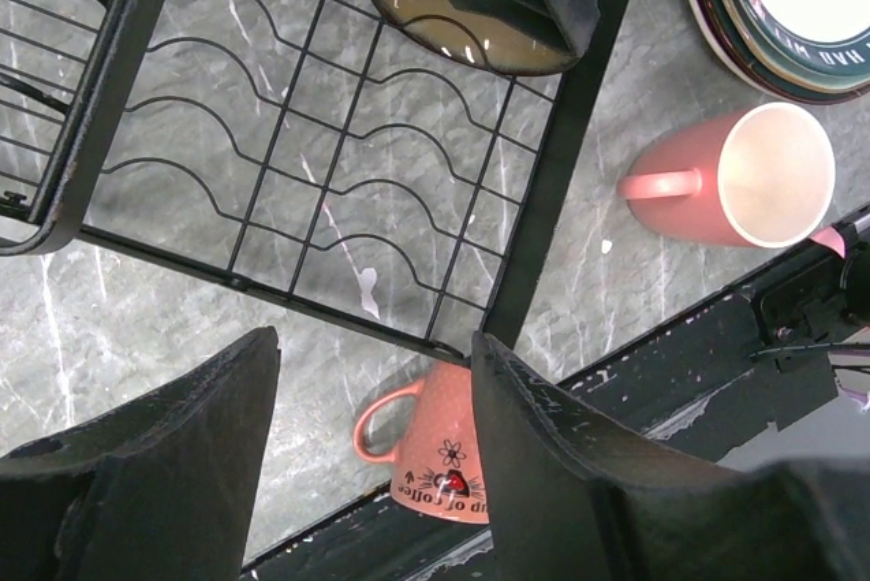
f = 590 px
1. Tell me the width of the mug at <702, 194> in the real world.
7.8 cm, roughly.
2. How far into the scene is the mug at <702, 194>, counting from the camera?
Around 33.6 cm.
